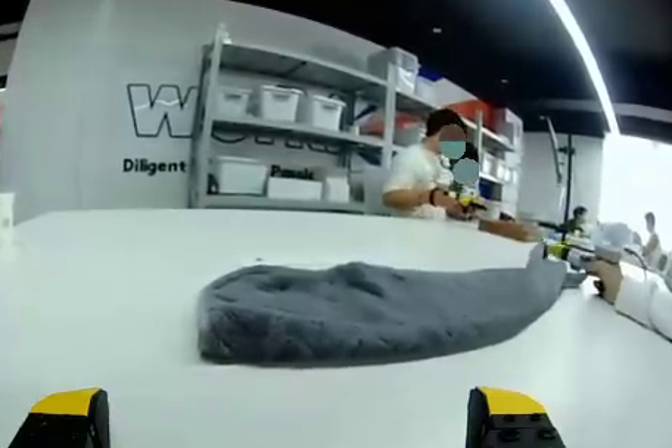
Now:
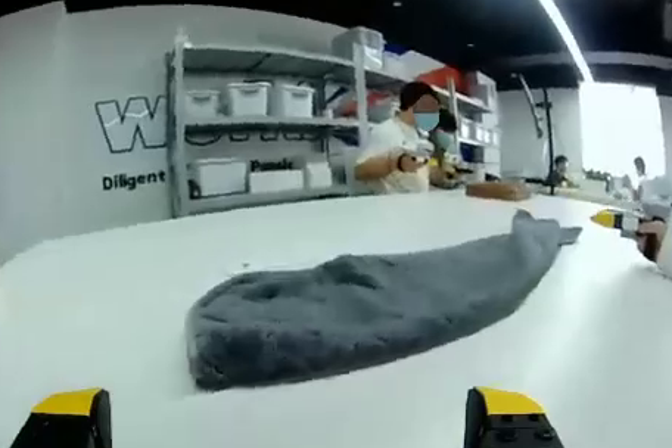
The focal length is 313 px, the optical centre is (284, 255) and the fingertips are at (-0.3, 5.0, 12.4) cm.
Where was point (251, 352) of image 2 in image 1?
[259, 332]
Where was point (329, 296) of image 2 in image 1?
[338, 296]
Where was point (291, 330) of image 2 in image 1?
[298, 319]
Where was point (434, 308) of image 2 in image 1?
[436, 321]
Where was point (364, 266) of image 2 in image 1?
[374, 275]
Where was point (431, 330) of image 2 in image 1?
[432, 340]
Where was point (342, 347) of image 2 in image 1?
[346, 341]
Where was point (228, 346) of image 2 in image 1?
[238, 323]
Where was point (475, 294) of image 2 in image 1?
[477, 315]
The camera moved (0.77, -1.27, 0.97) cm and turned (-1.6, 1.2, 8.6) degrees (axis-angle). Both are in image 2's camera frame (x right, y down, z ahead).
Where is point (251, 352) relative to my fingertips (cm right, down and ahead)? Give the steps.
Match in image 1: (259, 332)
Lens distortion: too large to triangulate
Depth ≈ 17.2 cm
Right of the camera ≈ -1.9 cm
Down from the camera ≈ 5.6 cm
Offset = (right, down, depth) - fingertips = (-1.9, 5.6, 17.2) - (-0.3, 5.0, 12.4) = (-1.6, 0.6, 4.8) cm
Between the fingers? no
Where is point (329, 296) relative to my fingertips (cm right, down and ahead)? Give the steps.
Match in image 1: (338, 296)
Lens distortion: small
Without the rotation = (338, 296) rotated by (1.6, -1.2, -8.6) degrees = (336, 279)
Shift in y = 279 - 296 = -17 px
Pixels from centre = 279 - 255 = 24 px
Depth = (focal length · move down - pixels from centre · move ahead) / shift = (313 · (-1.27) - 24 · 0.97) / (-17) = (-397.51 - 23.28) / (-17) = -420.79 / (-17) = 24.8 cm
Right of the camera ≈ 3.6 cm
Down from the camera ≈ 3.4 cm
Offset = (right, down, depth) - fingertips = (3.6, 3.4, 24.8) - (-0.3, 5.0, 12.4) = (3.9, -1.6, 12.4) cm
Between the fingers? no
